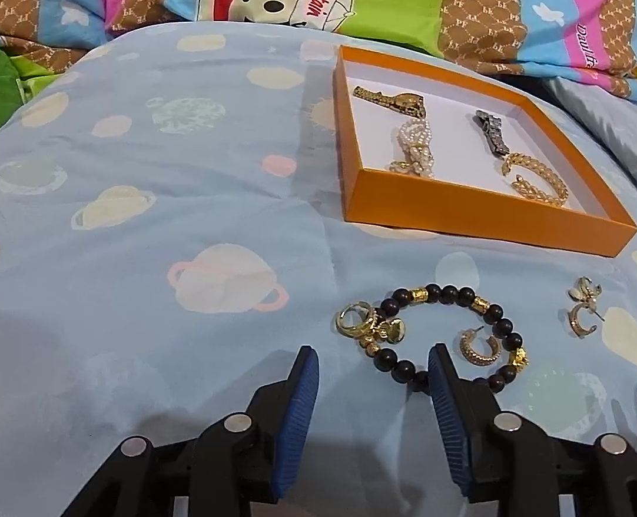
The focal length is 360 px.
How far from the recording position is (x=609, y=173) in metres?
0.31

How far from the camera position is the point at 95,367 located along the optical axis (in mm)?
112

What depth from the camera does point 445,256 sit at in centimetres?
17.0

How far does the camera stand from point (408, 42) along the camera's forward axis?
0.42 meters

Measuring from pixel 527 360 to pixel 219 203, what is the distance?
0.534ft

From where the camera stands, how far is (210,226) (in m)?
0.16

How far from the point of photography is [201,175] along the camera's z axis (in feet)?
0.61

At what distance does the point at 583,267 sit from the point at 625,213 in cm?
6.6

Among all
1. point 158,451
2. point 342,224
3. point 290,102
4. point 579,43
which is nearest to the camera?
point 158,451

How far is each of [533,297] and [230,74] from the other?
28.0cm

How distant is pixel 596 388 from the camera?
0.13 meters

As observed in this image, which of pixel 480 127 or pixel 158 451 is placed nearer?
pixel 158 451

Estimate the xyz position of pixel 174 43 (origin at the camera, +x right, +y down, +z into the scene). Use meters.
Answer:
(-0.160, -0.223, 0.313)

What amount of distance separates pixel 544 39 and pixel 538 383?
0.60 m

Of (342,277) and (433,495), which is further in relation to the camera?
(342,277)

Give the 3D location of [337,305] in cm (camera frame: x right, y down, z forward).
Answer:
(0.7, 1.9, 14.7)

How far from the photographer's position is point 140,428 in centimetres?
10.2

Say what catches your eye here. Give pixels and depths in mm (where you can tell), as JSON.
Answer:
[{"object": "gold ring", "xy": [354, 320]}, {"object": "gold watch", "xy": [392, 100], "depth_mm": 276}, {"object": "gold hoop earring", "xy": [481, 349]}, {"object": "dark watch", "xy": [493, 131], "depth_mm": 274}, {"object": "black bead bracelet", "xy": [448, 337]}, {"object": "gold bangle", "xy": [537, 178]}]
